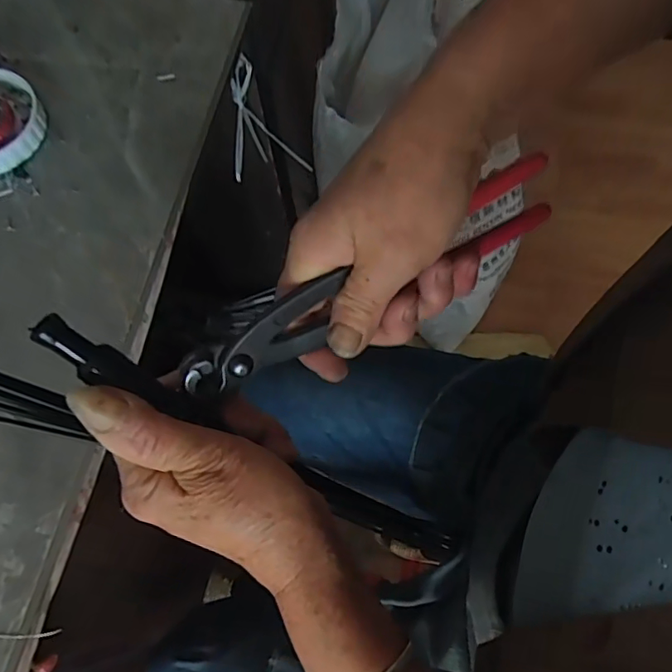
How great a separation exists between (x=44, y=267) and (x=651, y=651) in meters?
0.416

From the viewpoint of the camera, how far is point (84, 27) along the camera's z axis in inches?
20.20

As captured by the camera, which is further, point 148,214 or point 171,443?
point 148,214

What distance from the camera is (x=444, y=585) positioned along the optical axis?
41.9 cm

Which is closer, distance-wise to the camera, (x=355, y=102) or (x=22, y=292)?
(x=22, y=292)

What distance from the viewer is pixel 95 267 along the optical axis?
15.61 inches

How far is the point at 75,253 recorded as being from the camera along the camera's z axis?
1.318 ft

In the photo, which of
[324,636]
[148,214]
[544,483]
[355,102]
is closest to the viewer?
[324,636]

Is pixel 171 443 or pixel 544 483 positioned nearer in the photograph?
pixel 171 443

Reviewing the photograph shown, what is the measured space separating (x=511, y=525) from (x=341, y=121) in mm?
657

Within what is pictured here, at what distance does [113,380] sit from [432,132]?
16.2cm

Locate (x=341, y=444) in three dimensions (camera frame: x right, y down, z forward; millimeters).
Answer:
(7, 115, 549)

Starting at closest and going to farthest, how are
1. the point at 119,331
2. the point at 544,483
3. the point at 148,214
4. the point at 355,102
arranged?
the point at 544,483, the point at 119,331, the point at 148,214, the point at 355,102

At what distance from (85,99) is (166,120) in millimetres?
67

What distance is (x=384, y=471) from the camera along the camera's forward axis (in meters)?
0.538

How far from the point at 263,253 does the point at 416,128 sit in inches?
34.54

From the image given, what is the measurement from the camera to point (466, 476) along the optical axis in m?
0.459

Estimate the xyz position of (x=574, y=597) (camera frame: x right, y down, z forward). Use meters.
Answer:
(0.124, 0.135, 0.251)

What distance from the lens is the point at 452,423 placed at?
0.484 meters

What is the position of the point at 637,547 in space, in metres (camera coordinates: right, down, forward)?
(0.134, 0.094, 0.216)

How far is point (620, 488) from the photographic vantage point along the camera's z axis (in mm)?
243

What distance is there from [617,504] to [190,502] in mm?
200

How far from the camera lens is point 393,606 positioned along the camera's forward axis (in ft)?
1.402
